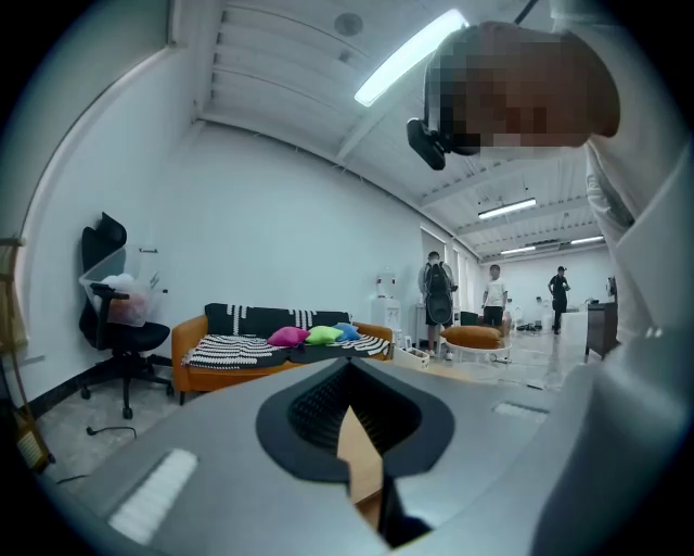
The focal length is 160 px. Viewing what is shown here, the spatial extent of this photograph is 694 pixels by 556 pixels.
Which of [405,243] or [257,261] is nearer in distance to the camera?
[257,261]

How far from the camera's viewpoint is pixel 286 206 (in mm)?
1741

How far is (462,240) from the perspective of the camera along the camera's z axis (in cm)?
421.3

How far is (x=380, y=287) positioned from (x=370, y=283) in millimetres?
151

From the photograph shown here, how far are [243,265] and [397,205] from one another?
8.838 feet

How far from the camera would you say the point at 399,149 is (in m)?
1.89

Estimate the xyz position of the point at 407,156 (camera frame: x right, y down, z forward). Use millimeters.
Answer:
(908, -1780, 2005)

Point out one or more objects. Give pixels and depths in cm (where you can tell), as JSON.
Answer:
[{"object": "black office chair", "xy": [137, 337]}, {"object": "orange sofa", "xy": [271, 349], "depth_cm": 106.8}]

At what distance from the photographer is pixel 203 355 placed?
736mm

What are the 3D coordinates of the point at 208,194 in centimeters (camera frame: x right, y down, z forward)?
(-138.8, -84.8, 127.9)

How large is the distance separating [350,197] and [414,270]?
173.2cm

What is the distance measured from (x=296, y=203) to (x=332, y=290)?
1.13m

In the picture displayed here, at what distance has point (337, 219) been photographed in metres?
2.10

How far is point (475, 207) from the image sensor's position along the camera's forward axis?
2.85 meters

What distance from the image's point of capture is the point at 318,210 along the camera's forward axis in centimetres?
195.7

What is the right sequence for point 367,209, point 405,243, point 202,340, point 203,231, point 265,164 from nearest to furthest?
1. point 202,340
2. point 203,231
3. point 265,164
4. point 367,209
5. point 405,243

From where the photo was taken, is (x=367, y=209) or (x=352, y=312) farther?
(x=367, y=209)

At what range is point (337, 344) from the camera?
1.38 meters
